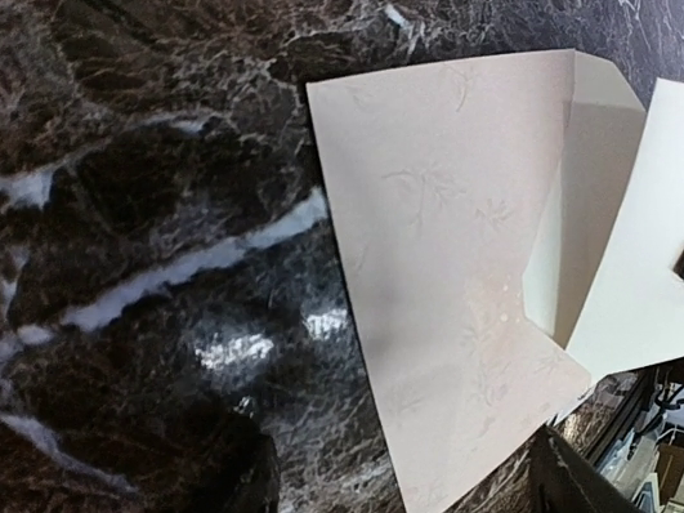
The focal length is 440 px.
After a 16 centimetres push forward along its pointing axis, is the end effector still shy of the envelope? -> Nope.
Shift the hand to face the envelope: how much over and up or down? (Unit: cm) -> 4.2 centimetres to the right, 2.6 centimetres up.
